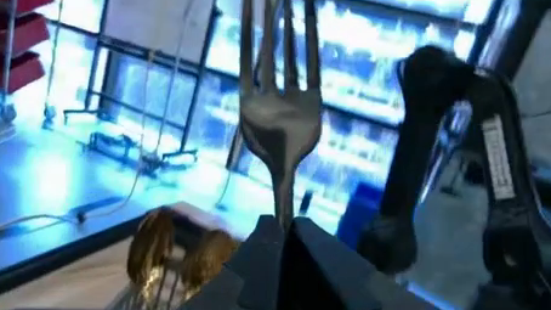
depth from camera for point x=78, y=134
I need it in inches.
That's 132.2 in.
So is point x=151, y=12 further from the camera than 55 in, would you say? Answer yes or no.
yes
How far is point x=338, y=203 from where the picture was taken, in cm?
Estimated at 324.5 cm.
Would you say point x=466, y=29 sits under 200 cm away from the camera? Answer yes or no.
no
